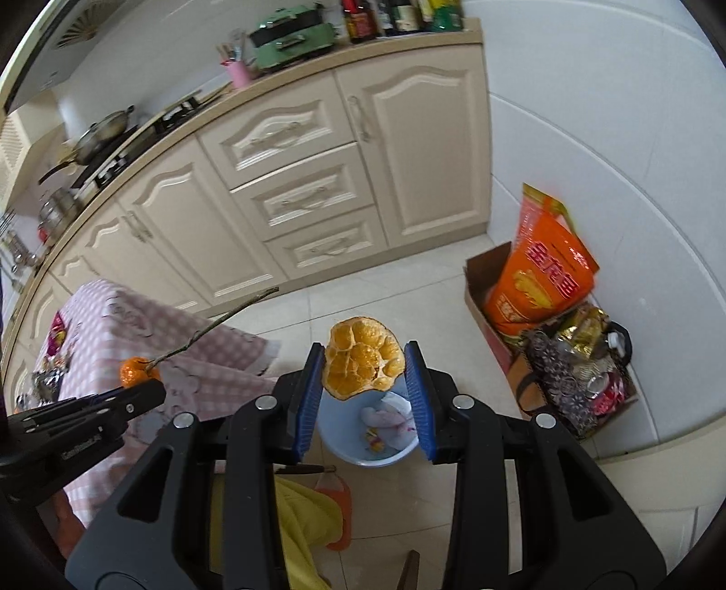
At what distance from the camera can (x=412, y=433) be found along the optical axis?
25.84 inches

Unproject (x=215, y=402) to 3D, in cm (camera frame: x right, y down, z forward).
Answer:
(-19.2, 15.8, 29.7)

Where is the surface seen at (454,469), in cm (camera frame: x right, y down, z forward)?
(23.8, 50.7, 59.6)

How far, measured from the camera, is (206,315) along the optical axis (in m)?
1.147

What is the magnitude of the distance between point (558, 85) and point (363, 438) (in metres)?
0.966

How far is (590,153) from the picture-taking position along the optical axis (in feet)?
1.187

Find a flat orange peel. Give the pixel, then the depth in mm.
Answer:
[363, 361], 119 mm

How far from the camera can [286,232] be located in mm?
894

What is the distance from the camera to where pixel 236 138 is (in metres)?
0.625

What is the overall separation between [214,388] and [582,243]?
2.369ft

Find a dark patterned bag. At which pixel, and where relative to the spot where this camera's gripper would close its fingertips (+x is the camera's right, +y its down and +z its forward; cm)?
(571, 376), offset (39.4, 15.2, 27.9)

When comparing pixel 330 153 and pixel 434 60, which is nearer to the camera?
pixel 434 60

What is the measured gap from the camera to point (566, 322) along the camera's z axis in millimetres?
472

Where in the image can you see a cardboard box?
(485,290)

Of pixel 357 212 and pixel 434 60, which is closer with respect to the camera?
pixel 434 60

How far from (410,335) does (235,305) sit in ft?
2.480

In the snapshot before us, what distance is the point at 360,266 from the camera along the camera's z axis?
1.086 m

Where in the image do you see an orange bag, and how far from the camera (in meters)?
[544,272], 0.571 meters

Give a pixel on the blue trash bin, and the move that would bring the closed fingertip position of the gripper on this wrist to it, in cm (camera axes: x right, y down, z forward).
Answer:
(344, 437), offset (-5.2, 35.0, 47.7)

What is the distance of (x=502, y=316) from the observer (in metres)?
0.694

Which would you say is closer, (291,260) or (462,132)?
(462,132)

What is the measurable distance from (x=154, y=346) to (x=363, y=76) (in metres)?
0.707
